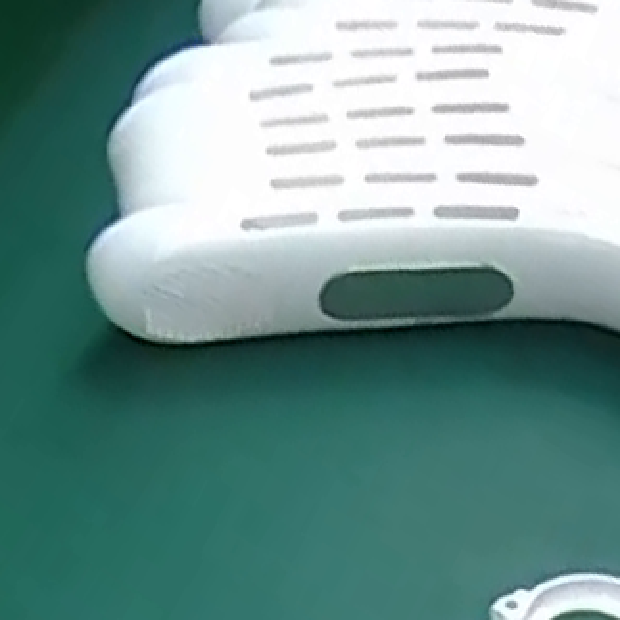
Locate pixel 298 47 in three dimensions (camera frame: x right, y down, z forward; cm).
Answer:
(-0.4, -9.2, 48.6)

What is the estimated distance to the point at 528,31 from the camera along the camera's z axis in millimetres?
497

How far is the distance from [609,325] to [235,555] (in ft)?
0.468

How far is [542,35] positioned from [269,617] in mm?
251

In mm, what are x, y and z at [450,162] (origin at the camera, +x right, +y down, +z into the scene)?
(44, -46, 428)

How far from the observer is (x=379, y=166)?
428 millimetres

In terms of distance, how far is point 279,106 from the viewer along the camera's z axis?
45.6 centimetres

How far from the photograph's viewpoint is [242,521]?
0.370m

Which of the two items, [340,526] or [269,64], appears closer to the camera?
[340,526]

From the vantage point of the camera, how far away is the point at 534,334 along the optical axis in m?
0.429

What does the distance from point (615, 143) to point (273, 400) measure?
0.137m

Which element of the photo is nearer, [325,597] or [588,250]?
[325,597]

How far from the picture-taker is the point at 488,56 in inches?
19.00

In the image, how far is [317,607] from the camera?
35.0cm

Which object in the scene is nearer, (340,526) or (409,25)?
(340,526)

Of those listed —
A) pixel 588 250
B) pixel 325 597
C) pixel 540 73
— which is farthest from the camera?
pixel 540 73

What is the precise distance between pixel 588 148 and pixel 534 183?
0.084ft

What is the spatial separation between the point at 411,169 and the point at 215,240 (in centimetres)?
6.8

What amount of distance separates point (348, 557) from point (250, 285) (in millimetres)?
92

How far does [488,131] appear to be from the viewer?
44.2cm

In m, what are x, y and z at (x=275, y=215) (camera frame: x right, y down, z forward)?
(-0.010, -0.028, 0.405)

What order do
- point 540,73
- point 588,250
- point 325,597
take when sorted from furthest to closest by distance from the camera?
point 540,73, point 588,250, point 325,597

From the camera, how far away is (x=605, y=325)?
0.422 meters
